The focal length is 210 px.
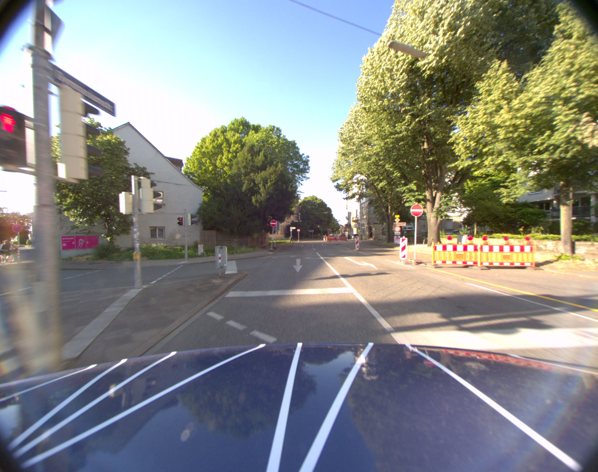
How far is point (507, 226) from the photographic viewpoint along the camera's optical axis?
25923 mm

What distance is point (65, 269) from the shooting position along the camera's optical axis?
12.3 m

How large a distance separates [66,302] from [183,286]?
9.00 feet

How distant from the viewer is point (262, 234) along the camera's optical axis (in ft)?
79.7

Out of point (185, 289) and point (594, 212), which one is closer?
point (185, 289)

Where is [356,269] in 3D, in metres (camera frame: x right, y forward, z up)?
(2.57, 9.52, -1.44)

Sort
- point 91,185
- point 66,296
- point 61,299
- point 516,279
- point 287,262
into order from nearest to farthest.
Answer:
point 91,185 < point 61,299 < point 66,296 < point 516,279 < point 287,262

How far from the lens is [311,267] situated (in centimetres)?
1064

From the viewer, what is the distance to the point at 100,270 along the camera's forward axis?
1187 cm

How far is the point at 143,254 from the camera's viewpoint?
14.4m

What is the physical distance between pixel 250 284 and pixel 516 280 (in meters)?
9.18

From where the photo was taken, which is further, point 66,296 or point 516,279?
point 516,279

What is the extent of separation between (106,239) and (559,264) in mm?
26925

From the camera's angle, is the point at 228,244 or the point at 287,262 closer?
the point at 287,262

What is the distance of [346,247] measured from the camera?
2408 centimetres

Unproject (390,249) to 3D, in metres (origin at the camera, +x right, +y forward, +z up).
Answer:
(9.35, 21.77, -1.15)

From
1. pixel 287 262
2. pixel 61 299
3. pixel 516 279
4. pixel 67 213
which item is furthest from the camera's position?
pixel 67 213

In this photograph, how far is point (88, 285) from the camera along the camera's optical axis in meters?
7.94

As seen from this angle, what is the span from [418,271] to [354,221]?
4928 centimetres

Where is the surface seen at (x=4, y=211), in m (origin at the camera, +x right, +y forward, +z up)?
(-56.80, 40.29, 5.19)

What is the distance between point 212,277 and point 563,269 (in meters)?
14.2

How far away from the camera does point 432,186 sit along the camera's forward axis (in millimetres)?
17129

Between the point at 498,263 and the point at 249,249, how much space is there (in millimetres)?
17148
